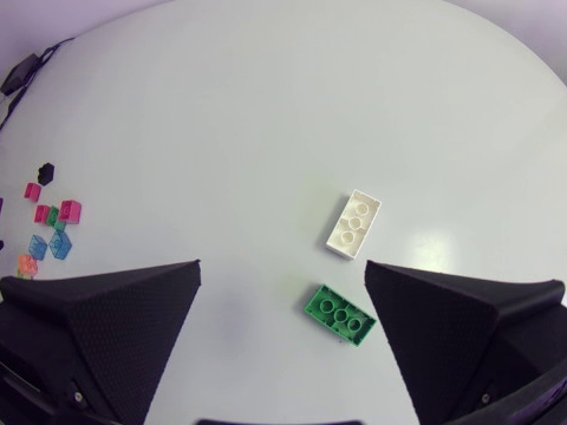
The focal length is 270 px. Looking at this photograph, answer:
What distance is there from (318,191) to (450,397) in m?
0.252

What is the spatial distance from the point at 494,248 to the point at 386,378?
0.631 feet

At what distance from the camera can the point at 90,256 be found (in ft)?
0.992

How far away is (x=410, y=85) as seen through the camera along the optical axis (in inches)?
12.56

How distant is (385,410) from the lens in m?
0.213

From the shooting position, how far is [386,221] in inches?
10.73

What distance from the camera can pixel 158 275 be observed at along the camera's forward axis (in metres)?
0.082

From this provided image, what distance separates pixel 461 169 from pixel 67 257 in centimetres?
56.1

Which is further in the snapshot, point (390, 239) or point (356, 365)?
point (390, 239)

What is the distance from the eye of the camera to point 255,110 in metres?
0.332

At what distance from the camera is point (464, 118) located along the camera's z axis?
29.6cm

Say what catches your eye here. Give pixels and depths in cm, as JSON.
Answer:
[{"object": "green brick", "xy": [339, 313], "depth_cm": 23.8}]

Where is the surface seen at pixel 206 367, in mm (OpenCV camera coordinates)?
(-84, 170, 249)

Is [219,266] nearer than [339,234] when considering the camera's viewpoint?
No

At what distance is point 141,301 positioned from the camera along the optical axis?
0.070 metres

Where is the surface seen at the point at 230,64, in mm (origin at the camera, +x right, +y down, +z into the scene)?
(-82, -228, 366)

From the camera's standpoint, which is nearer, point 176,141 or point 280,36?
point 176,141

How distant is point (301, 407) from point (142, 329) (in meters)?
0.238
